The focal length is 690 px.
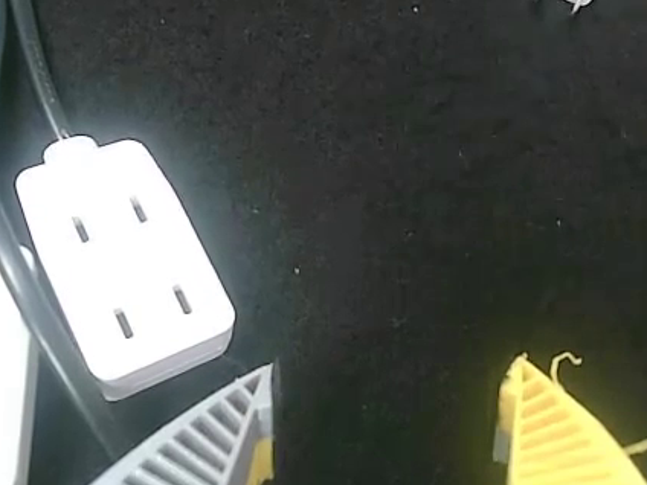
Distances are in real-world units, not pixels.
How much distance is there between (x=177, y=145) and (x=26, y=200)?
0.044 meters

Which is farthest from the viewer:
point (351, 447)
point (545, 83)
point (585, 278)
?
point (545, 83)

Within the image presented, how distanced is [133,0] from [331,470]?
0.137 meters

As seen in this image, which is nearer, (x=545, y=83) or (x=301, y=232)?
(x=301, y=232)

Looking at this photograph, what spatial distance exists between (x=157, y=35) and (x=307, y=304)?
3.39 inches

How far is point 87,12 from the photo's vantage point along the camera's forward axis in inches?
7.55

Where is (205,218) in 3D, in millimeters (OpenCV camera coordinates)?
(-30, -6, 176)

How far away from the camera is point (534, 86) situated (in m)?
0.221

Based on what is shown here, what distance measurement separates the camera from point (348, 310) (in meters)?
0.175

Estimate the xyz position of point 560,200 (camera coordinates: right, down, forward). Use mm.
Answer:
(71, -12, 205)

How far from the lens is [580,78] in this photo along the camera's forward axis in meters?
0.227

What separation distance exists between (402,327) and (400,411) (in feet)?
0.070

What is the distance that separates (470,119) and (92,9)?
0.366 feet

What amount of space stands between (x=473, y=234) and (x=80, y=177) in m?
0.104

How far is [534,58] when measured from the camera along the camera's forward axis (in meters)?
0.226

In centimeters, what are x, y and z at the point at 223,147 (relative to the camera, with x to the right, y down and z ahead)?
(-2.6, -2.5, 18.5)

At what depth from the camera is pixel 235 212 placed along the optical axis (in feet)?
0.586

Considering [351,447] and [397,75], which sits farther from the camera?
[397,75]

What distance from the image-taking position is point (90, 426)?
0.136 meters

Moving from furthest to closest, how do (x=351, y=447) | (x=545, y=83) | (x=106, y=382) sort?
(x=545, y=83)
(x=351, y=447)
(x=106, y=382)

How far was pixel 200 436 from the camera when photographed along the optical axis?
4.45 inches

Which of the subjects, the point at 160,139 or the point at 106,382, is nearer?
the point at 106,382

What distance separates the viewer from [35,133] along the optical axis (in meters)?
0.172
